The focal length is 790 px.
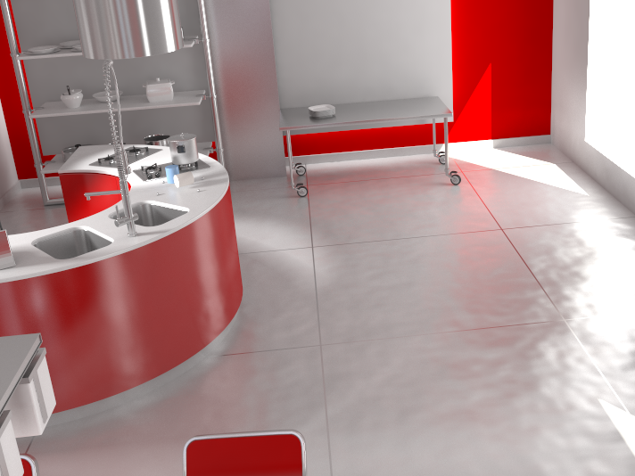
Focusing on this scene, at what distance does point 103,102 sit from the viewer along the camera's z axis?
7298 mm

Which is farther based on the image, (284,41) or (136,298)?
(284,41)

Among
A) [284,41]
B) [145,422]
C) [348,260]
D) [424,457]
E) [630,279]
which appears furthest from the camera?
[284,41]

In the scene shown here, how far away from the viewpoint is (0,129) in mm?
7792

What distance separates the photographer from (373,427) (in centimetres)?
400

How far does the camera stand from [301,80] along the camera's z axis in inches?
298

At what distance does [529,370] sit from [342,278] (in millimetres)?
1681

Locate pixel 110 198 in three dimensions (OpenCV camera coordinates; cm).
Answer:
(-141, -27, 551)

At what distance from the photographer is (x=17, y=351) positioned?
1.46 m

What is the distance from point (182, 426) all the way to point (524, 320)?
6.98 ft

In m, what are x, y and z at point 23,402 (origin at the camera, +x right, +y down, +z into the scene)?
(-0.52, 0.29, 1.45)

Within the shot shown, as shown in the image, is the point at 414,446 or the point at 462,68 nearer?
the point at 414,446

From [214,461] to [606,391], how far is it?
2.34 m

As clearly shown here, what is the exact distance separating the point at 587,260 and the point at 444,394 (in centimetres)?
194

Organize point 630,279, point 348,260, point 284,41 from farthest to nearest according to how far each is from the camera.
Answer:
point 284,41
point 348,260
point 630,279

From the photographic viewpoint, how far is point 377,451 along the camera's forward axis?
3823mm

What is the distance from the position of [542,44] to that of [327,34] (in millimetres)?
2221

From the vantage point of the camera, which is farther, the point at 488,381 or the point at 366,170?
the point at 366,170

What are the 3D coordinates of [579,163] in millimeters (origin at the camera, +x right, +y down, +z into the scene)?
(2504, -711, 7400)

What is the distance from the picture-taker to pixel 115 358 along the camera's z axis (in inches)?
168

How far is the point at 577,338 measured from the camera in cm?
459

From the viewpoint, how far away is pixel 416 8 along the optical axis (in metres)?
7.35
